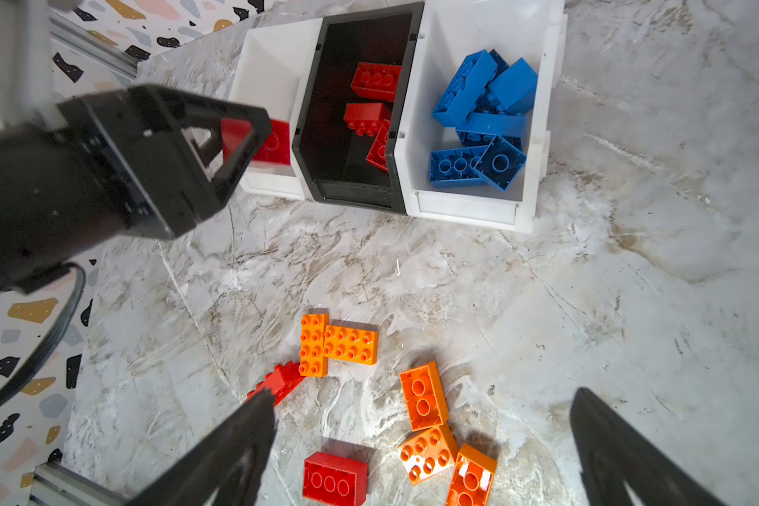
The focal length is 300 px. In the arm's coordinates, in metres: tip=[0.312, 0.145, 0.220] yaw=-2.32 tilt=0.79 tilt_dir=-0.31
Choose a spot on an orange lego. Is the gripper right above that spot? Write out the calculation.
Orange lego: pixel (422, 383)
Where the gripper would land: (509, 343)
Offset right in the picture ~ -0.082 m
Offset up in the picture ~ -0.037 m
Picture right, in the arm's axes = (cos(yaw), sin(yaw)) = (cos(-2.32), sin(-2.32)) = (-0.681, -0.732)
Picture up, in the arm's axes = (-sin(yaw), cos(yaw)) = (0.732, -0.681)
Move = offset right * picture right + offset up * picture up = -0.082 * (-0.681, -0.732) + (-0.037) * (0.732, -0.681) = (0.029, 0.085) m
Target = tip + move = (0.312, 0.145) + (0.029, 0.085) = (0.341, 0.230) m
Length of the move = sqrt(0.029**2 + 0.085**2) = 0.090 m
Lined up (within 0.02 m)? 0.090 >= 0.02, so no
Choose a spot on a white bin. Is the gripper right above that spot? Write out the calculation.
White bin: pixel (512, 19)
Where the gripper would land: (509, 343)
Offset right in the picture ~ 0.028 m
Offset up in the picture ~ 0.259 m
Picture right, in the arm's axes = (cos(yaw), sin(yaw)) = (cos(-2.32), sin(-2.32)) = (-0.681, -0.732)
Picture up, in the arm's axes = (-sin(yaw), cos(yaw)) = (0.732, -0.681)
Move = offset right * picture right + offset up * picture up = 0.028 * (-0.681, -0.732) + 0.259 * (0.732, -0.681) = (0.171, -0.197) m
Target = tip + move = (0.312, 0.145) + (0.171, -0.197) = (0.483, -0.052) m
Length of the move = sqrt(0.171**2 + (-0.197)**2) = 0.261 m
Lined up (within 0.02 m)? 0.261 >= 0.02, so no
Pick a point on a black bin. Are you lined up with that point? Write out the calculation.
Black bin: pixel (374, 37)
Where the gripper would land: (509, 343)
Offset right in the picture ~ -0.112 m
Offset up in the picture ~ 0.293 m
Picture right, in the arm's axes = (cos(yaw), sin(yaw)) = (cos(-2.32), sin(-2.32)) = (-0.681, -0.732)
Picture up, in the arm's axes = (-sin(yaw), cos(yaw)) = (0.732, -0.681)
Move = offset right * picture right + offset up * picture up = -0.112 * (-0.681, -0.732) + 0.293 * (0.732, -0.681) = (0.291, -0.118) m
Target = tip + move = (0.312, 0.145) + (0.291, -0.118) = (0.603, 0.027) m
Length of the move = sqrt(0.291**2 + (-0.118)**2) = 0.314 m
Lined up (within 0.02 m)? 0.314 >= 0.02, so no
